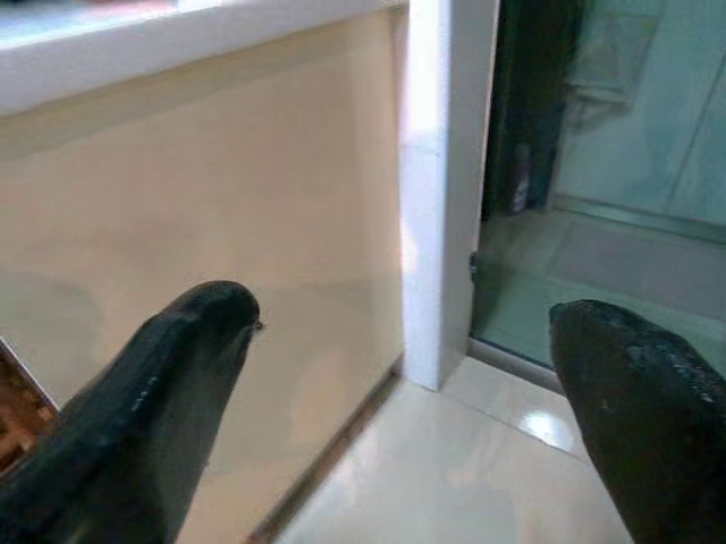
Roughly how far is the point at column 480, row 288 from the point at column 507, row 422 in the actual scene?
29.4 cm

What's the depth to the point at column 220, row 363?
8.5 cm

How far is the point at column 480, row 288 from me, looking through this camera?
103.4 cm

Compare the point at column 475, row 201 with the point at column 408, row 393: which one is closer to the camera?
the point at column 475, row 201

